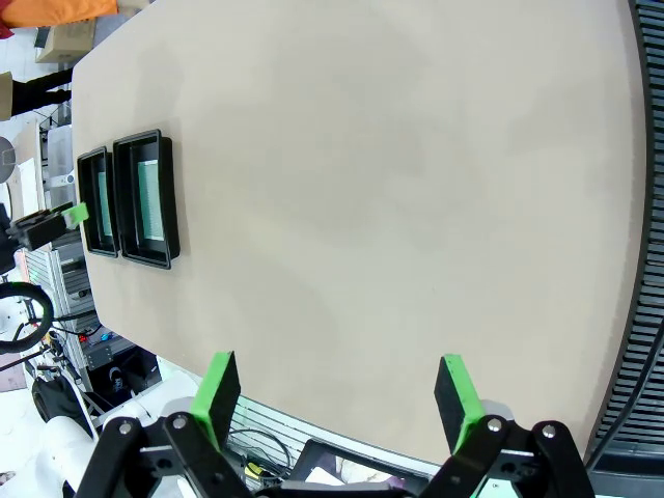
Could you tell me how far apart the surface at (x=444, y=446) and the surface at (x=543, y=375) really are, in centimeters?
13.7 cm.
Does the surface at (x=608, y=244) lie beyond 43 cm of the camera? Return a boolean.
False
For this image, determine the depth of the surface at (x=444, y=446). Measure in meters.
0.350 m.
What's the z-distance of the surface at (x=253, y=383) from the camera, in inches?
19.0 in.
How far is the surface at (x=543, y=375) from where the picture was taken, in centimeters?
28.1 cm.
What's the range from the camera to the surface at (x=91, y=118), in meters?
0.575 m.
